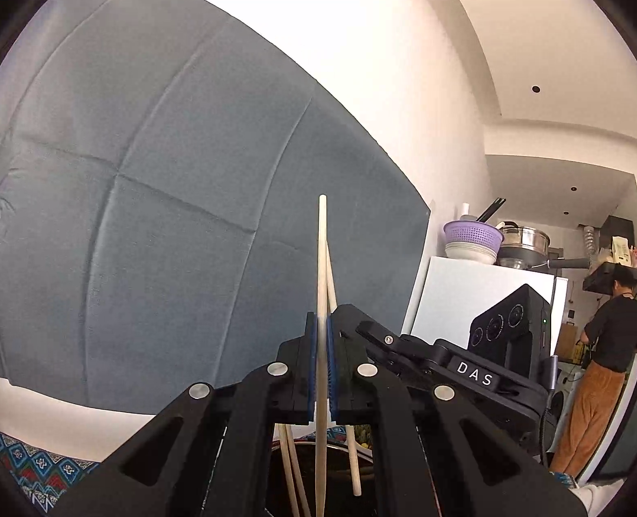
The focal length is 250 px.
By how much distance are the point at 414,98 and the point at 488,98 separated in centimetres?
150.0

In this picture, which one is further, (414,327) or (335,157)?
(414,327)

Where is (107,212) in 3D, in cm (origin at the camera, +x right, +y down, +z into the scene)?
(-23.2, -5.1, 19.8)

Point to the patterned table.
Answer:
(31,469)

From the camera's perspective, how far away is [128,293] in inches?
8.97

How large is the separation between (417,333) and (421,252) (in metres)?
0.273

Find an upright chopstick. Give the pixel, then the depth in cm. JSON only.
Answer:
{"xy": [321, 279], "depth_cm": 14.0}

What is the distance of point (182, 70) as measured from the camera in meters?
0.220

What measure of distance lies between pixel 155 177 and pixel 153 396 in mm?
288

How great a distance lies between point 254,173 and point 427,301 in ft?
2.308

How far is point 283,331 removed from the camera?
40.4 centimetres

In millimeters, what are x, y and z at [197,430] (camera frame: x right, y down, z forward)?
(-32, 46, 49)

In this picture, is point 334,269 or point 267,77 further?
point 334,269

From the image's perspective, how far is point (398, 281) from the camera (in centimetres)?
67.9

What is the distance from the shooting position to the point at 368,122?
493mm

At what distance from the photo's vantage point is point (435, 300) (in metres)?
0.769

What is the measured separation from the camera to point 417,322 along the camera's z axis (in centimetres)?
79.1

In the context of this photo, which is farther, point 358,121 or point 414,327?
point 414,327

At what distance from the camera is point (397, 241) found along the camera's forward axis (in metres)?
0.639

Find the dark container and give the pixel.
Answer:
(340, 473)
